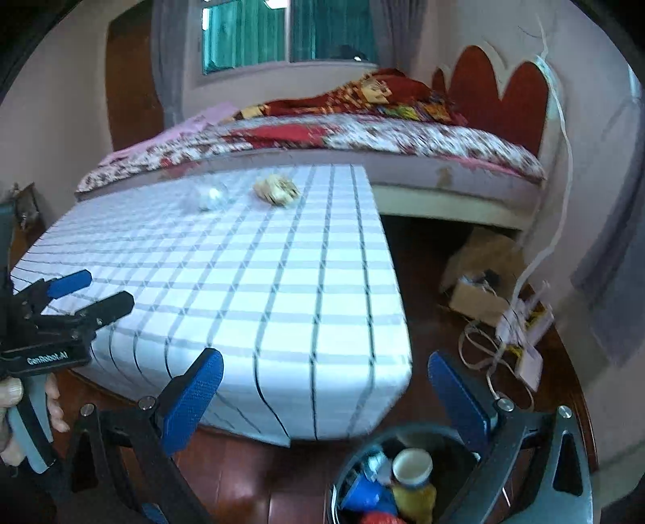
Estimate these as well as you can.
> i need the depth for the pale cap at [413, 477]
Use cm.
30.8 cm
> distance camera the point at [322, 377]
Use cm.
18.2 cm
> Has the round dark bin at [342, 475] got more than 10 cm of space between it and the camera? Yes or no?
yes
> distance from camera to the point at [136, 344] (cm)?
18.9 cm
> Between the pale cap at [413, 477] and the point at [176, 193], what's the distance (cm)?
79.1 cm
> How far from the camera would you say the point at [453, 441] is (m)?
0.282 m
